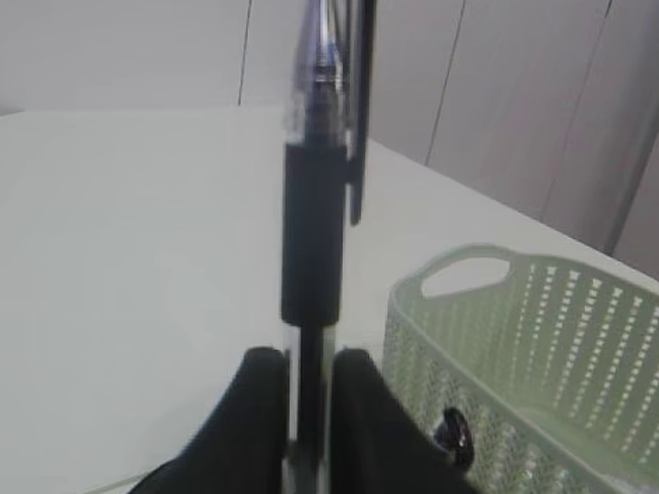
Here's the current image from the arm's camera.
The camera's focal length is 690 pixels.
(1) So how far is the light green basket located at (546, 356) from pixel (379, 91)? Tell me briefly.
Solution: My estimate is 30.5 in.
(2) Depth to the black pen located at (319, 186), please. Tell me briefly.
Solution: Depth: 4.3 in.
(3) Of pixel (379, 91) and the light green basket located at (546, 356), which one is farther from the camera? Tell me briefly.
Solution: Pixel (379, 91) is further away.
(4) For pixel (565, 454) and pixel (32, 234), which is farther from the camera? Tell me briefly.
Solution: Pixel (32, 234) is more distant.
